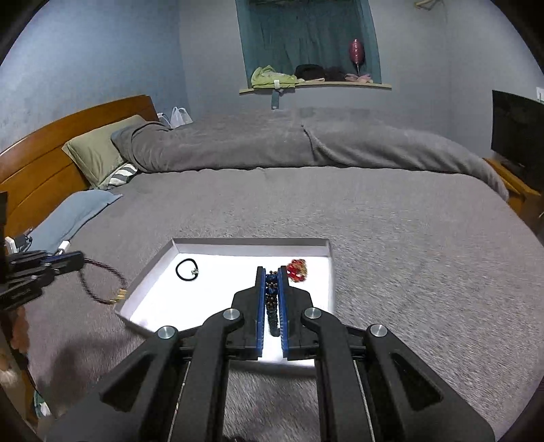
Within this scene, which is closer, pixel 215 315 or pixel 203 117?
pixel 215 315

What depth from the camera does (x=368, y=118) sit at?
37.22 inches

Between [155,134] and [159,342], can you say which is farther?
[155,134]

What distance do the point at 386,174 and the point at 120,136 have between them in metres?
1.35

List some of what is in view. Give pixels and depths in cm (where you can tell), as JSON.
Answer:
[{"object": "shallow white tray", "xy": [150, 272], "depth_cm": 31.8}, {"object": "red bead charm", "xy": [298, 270], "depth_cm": 29.1}, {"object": "black cord bracelet", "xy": [187, 270]}, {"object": "rolled grey duvet", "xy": [272, 143], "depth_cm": 71.7}, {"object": "blue bead bracelet", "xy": [271, 289]}]

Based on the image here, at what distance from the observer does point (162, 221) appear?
0.51 m

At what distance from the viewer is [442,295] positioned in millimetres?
201

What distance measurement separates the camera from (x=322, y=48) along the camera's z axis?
1.89m

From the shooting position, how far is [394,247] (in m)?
0.30

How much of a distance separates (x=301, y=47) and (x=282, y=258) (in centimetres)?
281.7

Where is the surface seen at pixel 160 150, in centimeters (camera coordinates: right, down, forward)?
(-56.5, -37.7, 93.5)

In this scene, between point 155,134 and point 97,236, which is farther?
point 155,134

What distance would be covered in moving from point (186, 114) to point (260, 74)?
901mm

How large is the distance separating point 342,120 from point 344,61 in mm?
1945

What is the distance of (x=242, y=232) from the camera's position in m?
0.42

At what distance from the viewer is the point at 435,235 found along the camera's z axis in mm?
301

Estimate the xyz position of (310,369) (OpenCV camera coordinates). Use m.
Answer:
(0.037, 0.133, 0.154)

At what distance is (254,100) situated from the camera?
1990 millimetres
